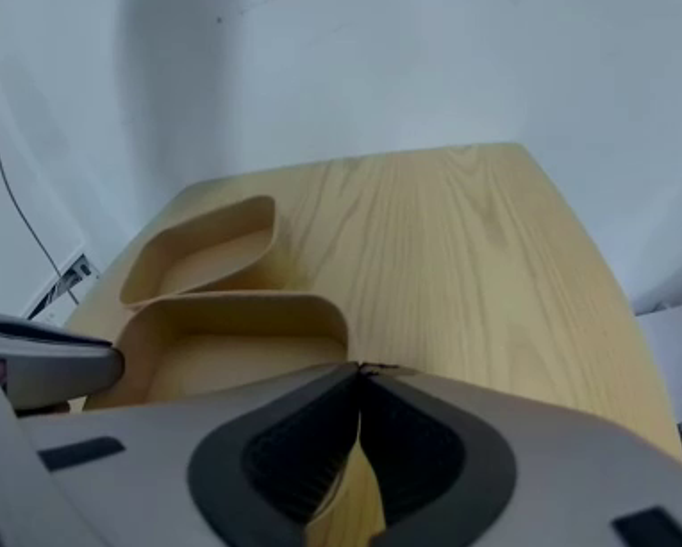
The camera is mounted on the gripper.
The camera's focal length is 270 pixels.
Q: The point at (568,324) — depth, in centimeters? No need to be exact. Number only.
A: 14
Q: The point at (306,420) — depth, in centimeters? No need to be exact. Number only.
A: 8
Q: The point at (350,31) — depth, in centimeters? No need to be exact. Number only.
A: 25
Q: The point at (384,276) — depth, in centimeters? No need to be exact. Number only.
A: 22
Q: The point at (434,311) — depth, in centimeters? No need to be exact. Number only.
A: 18
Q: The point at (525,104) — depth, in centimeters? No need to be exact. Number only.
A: 26
